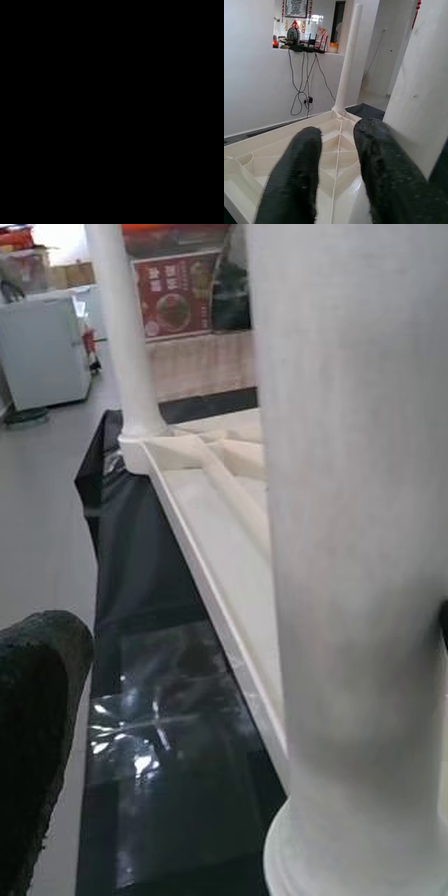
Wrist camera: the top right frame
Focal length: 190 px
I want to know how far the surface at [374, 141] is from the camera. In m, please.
Estimated at 0.074 m.
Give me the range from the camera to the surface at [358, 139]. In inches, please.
Estimated at 3.4 in.
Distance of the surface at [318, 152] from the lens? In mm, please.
That's 84 mm.
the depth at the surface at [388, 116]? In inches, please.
It's 3.3 in away.
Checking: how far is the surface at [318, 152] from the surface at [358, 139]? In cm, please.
Best guess: 1.9 cm.
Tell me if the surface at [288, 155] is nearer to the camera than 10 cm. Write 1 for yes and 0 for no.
1
